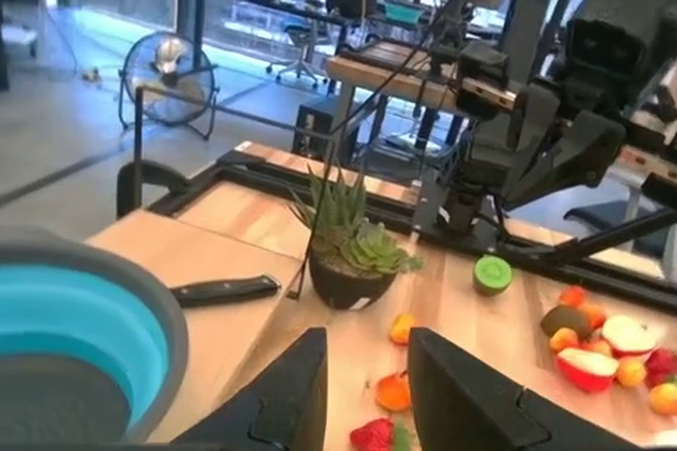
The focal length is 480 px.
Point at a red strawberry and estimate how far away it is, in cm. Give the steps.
Pixel: (372, 437)
Opposite edges: (350, 441), (391, 441)
Size in pixels = 391 − 350 = 41 px
Real size ≈ 3.2 cm
Distance from the camera = focal length × real size ÷ size in pixels = 480 × 3.2 ÷ 41 = 37.5 cm
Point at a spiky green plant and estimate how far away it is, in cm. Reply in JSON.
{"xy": [372, 252], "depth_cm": 49.9}
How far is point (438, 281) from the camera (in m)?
0.615
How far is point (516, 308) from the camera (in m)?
0.597
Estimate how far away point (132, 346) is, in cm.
29.2
